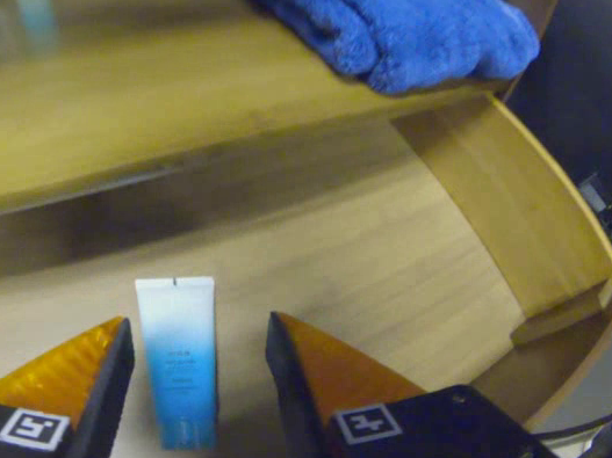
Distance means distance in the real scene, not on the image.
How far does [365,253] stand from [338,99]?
0.138m

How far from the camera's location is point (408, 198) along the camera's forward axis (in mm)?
316

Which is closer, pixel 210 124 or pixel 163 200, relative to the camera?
pixel 210 124

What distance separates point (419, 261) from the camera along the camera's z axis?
0.286 meters

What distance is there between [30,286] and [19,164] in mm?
123

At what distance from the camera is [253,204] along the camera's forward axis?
27.4cm

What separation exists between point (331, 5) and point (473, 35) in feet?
0.270

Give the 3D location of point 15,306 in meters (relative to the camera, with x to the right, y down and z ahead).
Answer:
(-0.173, 0.064, 0.182)

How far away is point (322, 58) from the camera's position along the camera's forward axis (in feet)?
0.652

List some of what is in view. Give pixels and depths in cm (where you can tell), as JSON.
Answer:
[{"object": "wooden drawer", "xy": [378, 234], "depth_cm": 28.9}, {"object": "folded blue towel", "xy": [390, 5], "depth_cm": 15.2}, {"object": "white-to-blue tube", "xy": [180, 360]}, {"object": "countertop", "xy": [7, 118], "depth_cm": 12.5}]

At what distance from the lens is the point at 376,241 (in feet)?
0.935

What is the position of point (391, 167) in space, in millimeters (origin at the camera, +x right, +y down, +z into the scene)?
(79, -60, 332)

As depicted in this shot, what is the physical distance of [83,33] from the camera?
17.3cm

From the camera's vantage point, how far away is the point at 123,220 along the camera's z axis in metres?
0.237

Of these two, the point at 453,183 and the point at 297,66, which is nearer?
the point at 297,66

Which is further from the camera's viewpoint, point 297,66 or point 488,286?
point 488,286

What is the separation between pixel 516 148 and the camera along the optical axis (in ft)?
0.825

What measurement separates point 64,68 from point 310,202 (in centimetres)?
20.0
